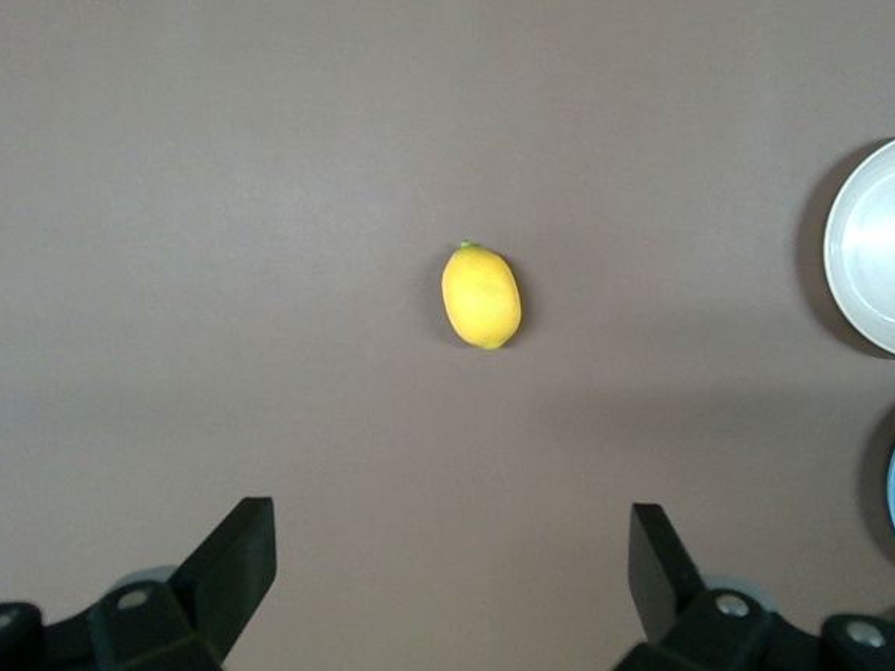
Query: Under 23 centimeters from my fingertips to the lemon at (482, 295)? Return a boolean.
Result: false
